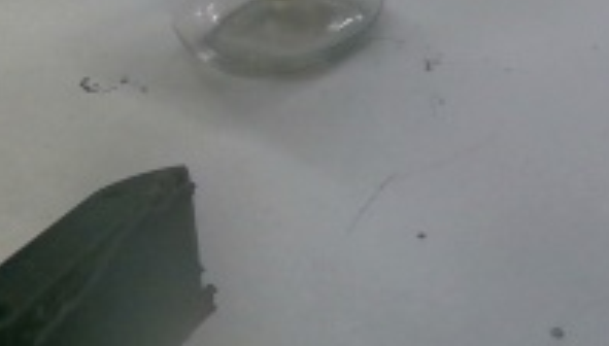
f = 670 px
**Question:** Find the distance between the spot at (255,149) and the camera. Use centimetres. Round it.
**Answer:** 23 centimetres

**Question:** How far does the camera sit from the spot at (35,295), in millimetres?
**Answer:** 68 millimetres

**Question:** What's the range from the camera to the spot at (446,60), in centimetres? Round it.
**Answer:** 25 centimetres

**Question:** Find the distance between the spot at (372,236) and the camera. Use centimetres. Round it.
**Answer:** 19 centimetres

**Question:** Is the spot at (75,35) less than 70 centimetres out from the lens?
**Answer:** yes

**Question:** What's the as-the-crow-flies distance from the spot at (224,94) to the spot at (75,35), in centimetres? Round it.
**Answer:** 9 centimetres

